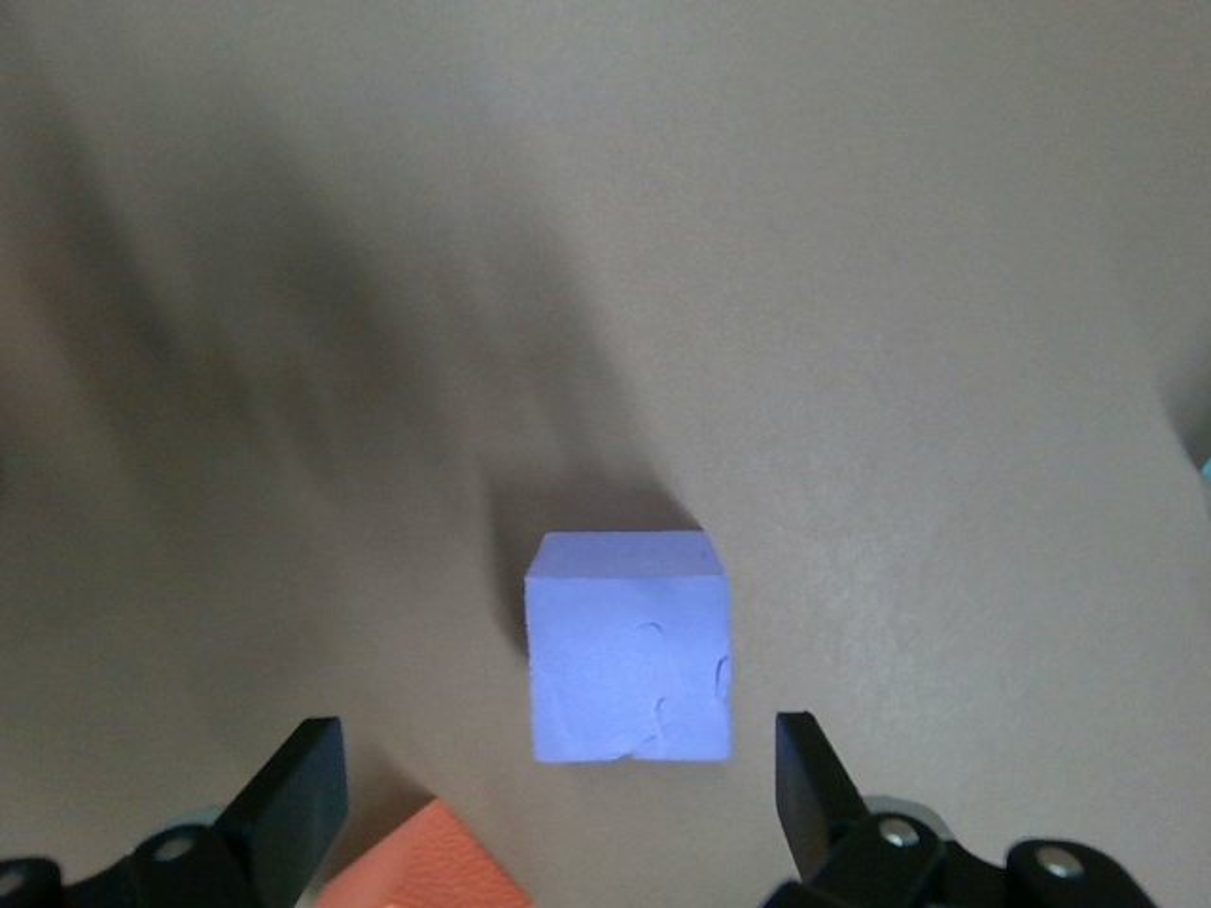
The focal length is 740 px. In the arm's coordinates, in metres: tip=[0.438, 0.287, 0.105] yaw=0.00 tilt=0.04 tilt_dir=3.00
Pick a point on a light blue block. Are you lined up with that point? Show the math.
Light blue block: pixel (625, 606)
Spot straight below the gripper: (578, 645)
Gap right in the picture ~ 0.014 m
Gap up in the picture ~ 0.011 m
Picture right, in the arm's axes = (cos(yaw), sin(yaw)) = (cos(0.00), sin(0.00)) = (1.000, 0.000)
Picture up, in the arm's axes = (-sin(yaw), cos(yaw)) = (0.000, 1.000)
Move = gap right * picture right + gap up * picture up = 0.014 * (1.000, 0.000) + 0.011 * (0.000, 1.000) = (0.014, 0.011) m
Goal = tip + move = (0.438, 0.287) + (0.014, 0.011) = (0.452, 0.298) m
Length of the move = sqrt(0.014**2 + 0.011**2) = 0.018 m
Lined up (within 0.02 m)? 0.018 < 0.02, so yes
